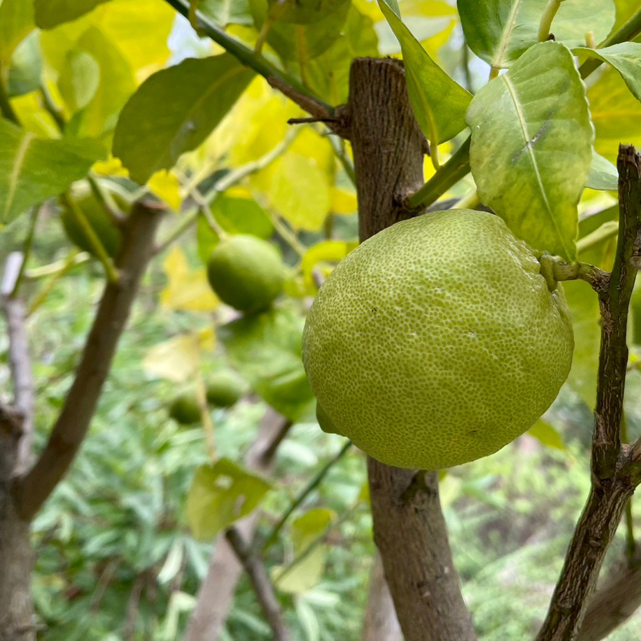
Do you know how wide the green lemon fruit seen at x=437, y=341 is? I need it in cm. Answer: Just about 7.8 centimetres.
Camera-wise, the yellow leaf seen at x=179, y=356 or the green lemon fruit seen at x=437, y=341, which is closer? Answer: Closer: the green lemon fruit
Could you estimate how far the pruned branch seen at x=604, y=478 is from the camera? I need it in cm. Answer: About 31.6 centimetres from the camera.
